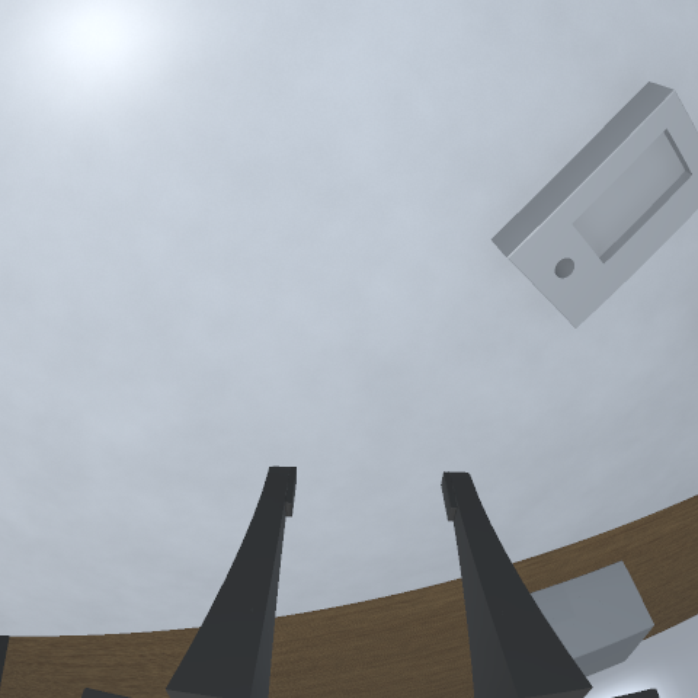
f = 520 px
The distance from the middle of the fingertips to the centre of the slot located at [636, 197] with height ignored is 143 mm.
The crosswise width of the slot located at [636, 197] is 30 mm.
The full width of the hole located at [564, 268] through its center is 10 mm.
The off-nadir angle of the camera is 37°.
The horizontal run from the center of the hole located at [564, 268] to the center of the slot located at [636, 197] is 46 mm.
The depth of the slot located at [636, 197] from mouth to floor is 5 mm.
